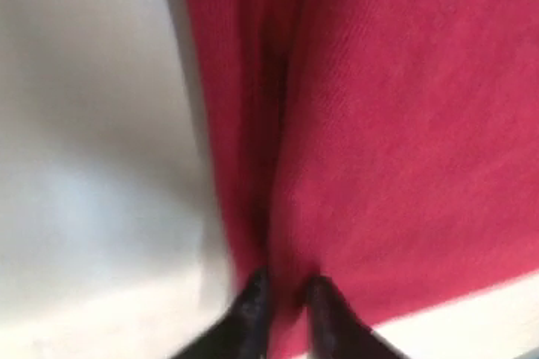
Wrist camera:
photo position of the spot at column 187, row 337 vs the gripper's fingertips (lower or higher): Lower.
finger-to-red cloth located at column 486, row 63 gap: 7 cm.
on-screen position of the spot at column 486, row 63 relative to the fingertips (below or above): Above.
